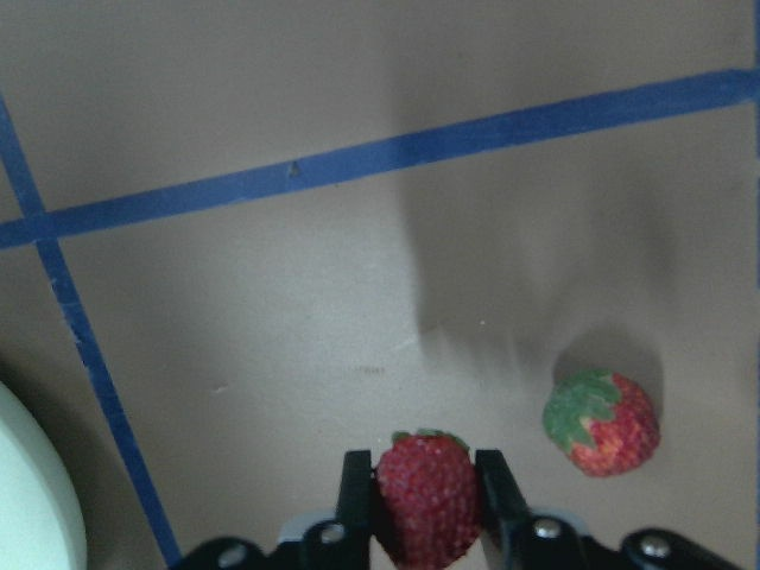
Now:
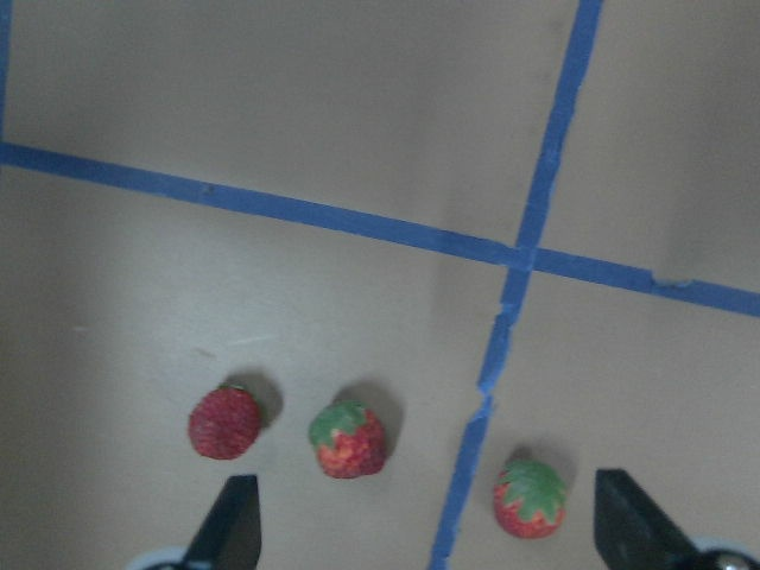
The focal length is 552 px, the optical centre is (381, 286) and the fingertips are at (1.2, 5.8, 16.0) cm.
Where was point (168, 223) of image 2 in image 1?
[264, 232]
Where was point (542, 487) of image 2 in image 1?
out of view
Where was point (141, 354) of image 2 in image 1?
[299, 395]
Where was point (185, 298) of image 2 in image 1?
[322, 313]
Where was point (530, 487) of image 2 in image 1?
out of view
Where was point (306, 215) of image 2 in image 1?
[431, 149]
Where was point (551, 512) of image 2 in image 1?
out of view
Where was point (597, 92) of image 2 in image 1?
out of view
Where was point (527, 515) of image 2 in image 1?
out of view
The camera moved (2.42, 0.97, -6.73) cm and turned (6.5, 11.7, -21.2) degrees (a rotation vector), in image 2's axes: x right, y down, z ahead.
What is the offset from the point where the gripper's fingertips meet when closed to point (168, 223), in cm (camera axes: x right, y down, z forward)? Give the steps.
In image 1: (264, 232)
Lens distortion: small
Corrected for the turn = (264, 232) rotated by (-6.5, -11.7, 21.2) degrees = (161, 230)
Parallax in x = 161 - 168 = -7 px, too small to triangulate
Depth by eye ≈ 24.0 cm
Right of the camera = (x - centre x) × depth / focal length = (168 - 381) × 24.0 / 552 = -9.3 cm
Down from the camera = (y - centre y) × depth / focal length = (223 - 286) × 24.0 / 552 = -2.7 cm
Offset = (right, down, depth) - fingertips = (-9.3, -2.7, 24.0) - (1.2, 5.8, 16.0) = (-10.5, -8.5, 8.0) cm
Between the fingers? no
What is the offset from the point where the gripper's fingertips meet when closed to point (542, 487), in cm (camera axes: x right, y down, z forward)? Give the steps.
In image 1: out of view, so can't triangulate
Depth by eye ≈ 22.8 cm
Right of the camera = (x - centre x) × depth / focal length = (542 - 381) × 22.8 / 552 = 6.7 cm
Down from the camera = (y - centre y) × depth / focal length = (487 - 286) × 22.8 / 552 = 8.3 cm
Offset = (right, down, depth) - fingertips = (6.7, 8.3, 22.8) - (1.2, 5.8, 16.0) = (5.5, 2.5, 6.8) cm
Between the fingers? no
